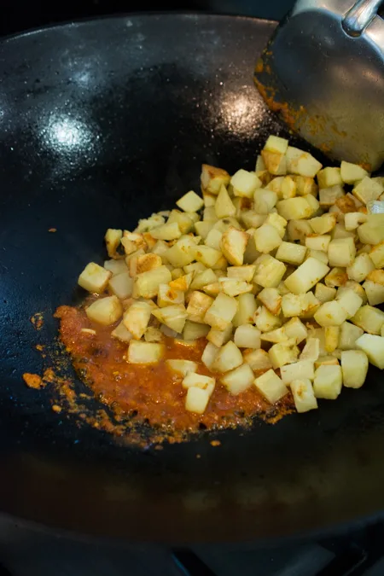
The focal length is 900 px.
What is the depth value of the golden browned potato cube at (105, 311)?
Answer: ~38.9 cm.
depth of the diced potato at (306, 276)
Answer: ~38.8 cm.
In the actual world, the diced potato at (306, 276) is how far from the golden browned potato cube at (105, 311)?
Answer: ~8.9 cm.
What distance separates the point at (340, 198) from the camera?
Answer: ~41.6 cm.
From the camera's viewpoint, is the point at (255, 482) closer in than the point at (288, 59)?
Answer: Yes.
How far is the point at (3, 451) from me, looking through this camera?
Answer: ~33.0 cm.
